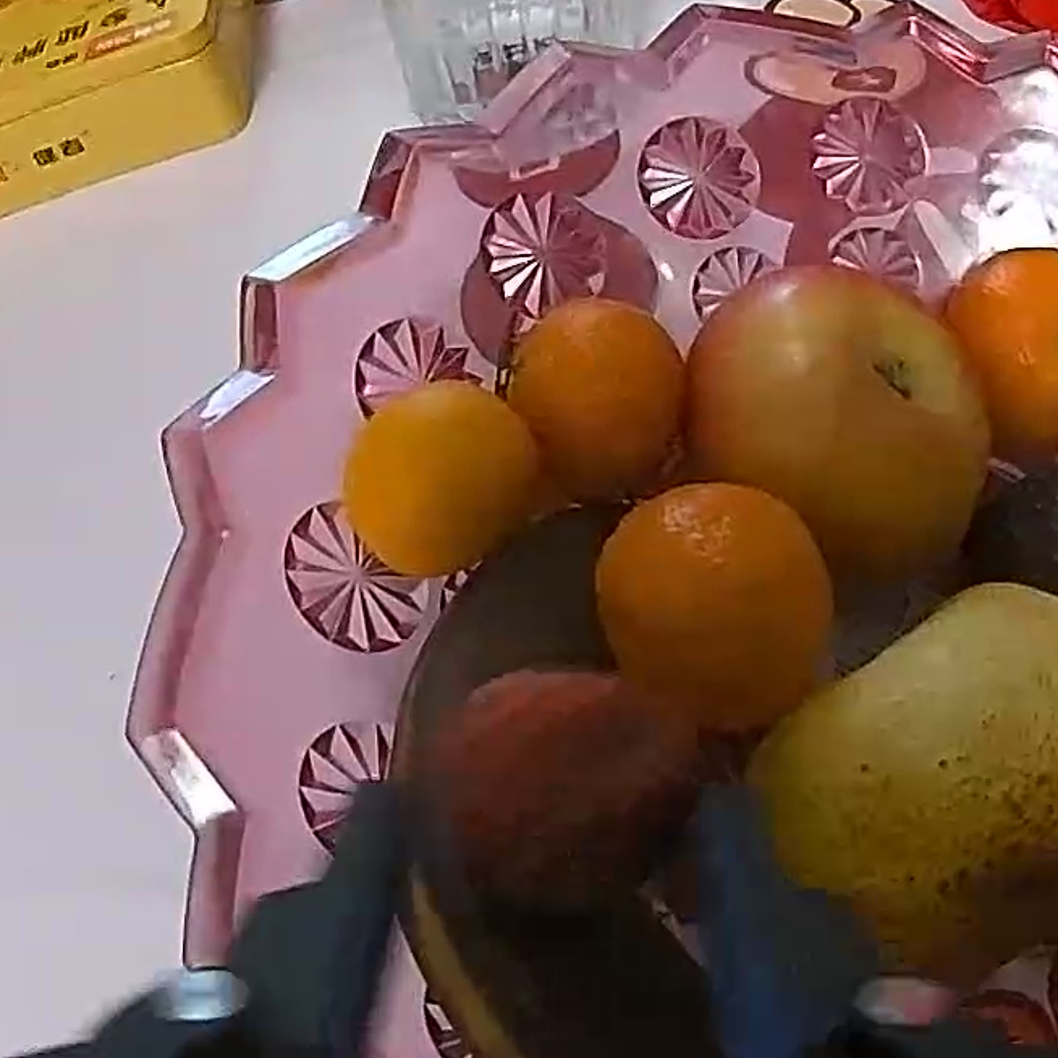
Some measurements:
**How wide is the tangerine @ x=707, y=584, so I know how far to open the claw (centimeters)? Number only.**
3.8

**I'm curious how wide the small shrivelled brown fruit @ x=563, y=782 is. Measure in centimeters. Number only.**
3.2

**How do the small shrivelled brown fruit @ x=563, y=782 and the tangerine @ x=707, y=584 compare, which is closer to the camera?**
small shrivelled brown fruit

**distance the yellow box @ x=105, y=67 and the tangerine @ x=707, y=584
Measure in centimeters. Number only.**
27.2

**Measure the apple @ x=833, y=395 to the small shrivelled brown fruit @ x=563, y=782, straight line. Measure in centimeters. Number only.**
9.4

